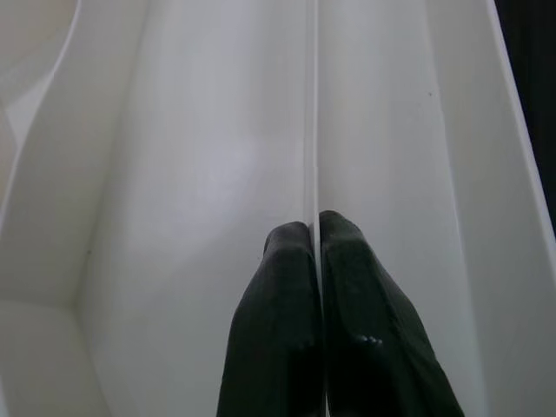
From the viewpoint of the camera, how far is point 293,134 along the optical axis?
13.9cm

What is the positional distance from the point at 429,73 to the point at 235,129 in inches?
3.45

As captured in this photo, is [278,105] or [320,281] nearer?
[320,281]

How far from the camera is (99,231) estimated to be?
133 millimetres

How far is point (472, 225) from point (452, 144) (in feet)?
0.13

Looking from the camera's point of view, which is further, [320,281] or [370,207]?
[370,207]

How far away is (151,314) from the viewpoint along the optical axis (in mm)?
116

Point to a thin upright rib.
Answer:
[310, 104]

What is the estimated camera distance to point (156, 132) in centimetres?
15.0

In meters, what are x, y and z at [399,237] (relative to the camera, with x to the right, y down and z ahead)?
(0.038, 0.010, 0.118)

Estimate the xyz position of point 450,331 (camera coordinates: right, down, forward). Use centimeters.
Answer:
(5.1, 3.8, 10.8)

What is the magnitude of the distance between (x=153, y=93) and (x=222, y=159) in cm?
5.3

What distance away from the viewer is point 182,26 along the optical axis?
17.2 centimetres

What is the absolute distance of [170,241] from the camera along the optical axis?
12.5 centimetres

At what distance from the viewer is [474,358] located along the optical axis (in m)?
0.11

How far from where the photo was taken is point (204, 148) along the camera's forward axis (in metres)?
0.14

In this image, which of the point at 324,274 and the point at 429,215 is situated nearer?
the point at 324,274

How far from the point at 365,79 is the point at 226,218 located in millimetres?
83
